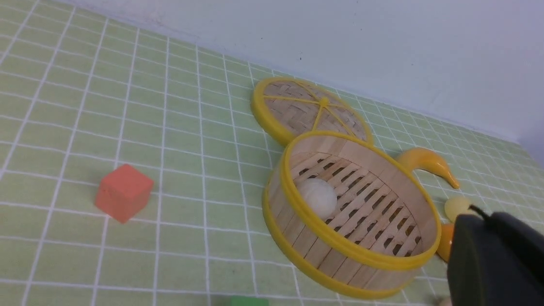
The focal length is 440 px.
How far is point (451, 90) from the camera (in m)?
1.002
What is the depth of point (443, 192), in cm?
79.1
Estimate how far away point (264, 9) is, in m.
0.780
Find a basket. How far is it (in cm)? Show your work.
Pixel: (360, 251)
Edges: (278, 163), (418, 268)
Apparent span = √((418 − 278)² + (268 − 163)²) = 175 px
Physical span ≈ 19.8 cm
Depth = focal length × physical span ÷ apparent span = 440 × 19.8 ÷ 175 = 49.8 cm
